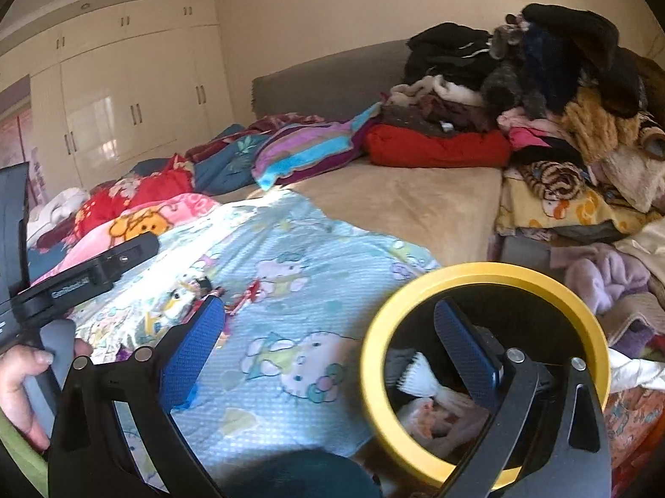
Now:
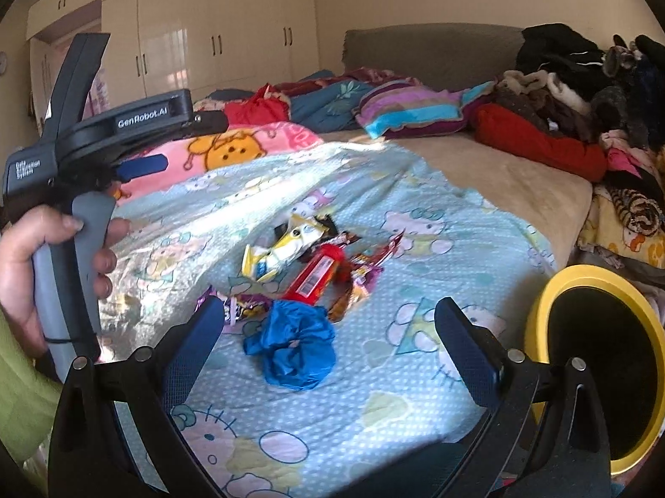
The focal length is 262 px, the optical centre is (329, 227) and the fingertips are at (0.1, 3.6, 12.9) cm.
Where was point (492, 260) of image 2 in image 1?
[345, 286]
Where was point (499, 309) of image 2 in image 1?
[347, 331]
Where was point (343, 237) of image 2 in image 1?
[216, 292]
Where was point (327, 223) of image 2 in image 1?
[205, 283]
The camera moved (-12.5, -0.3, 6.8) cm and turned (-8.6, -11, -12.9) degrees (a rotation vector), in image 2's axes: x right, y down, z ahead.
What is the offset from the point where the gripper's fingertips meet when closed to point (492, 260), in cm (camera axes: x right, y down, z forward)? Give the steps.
In image 1: (345, 286)
Lens distortion: too large to triangulate
Estimated depth ~ 27.2 cm
Right of the camera ~ 19.9 cm
Down from the camera ~ 4.0 cm
Offset = (right, down, depth) - fingertips = (19.9, 4.0, 27.2) - (0.1, 3.6, 12.9) = (19.8, 0.4, 14.3) cm
Between the fingers? no
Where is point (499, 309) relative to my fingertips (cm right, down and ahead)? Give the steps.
In image 1: (347, 331)
Lens distortion: too large to triangulate
Estimated depth ~ 22.2 cm
Right of the camera ~ 17.8 cm
Down from the camera ~ 8.6 cm
Offset = (right, down, depth) - fingertips = (17.8, 8.6, 22.2) - (0.1, 3.6, 12.9) = (17.7, 5.0, 9.3) cm
Between the fingers? no
